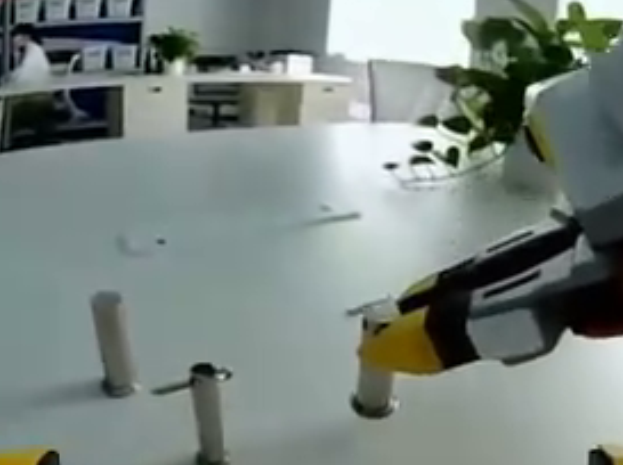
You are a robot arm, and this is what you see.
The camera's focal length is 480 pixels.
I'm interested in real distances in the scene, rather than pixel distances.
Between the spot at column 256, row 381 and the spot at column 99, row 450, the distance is 11cm.
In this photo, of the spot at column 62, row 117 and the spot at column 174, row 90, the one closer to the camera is the spot at column 174, row 90.
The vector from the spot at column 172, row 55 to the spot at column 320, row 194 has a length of 283cm.
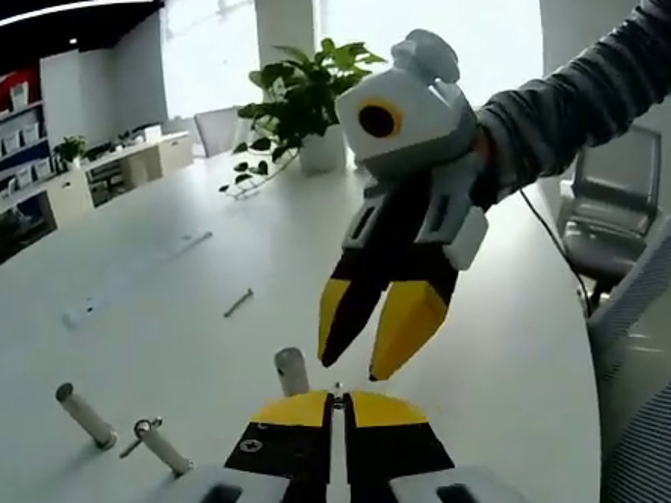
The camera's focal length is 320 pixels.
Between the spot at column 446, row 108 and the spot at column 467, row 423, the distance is 22cm.
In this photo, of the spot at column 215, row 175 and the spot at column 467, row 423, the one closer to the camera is the spot at column 467, row 423.
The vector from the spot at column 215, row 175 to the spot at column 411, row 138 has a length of 90cm.
